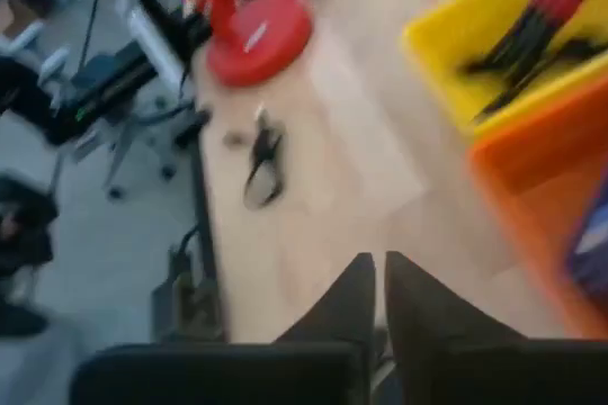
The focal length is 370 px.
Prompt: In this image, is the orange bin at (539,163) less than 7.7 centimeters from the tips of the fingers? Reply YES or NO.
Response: NO

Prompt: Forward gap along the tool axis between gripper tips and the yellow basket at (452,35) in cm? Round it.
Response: 20 centimeters

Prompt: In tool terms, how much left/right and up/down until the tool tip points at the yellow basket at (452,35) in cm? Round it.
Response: 7 centimeters to the right and 8 centimeters up

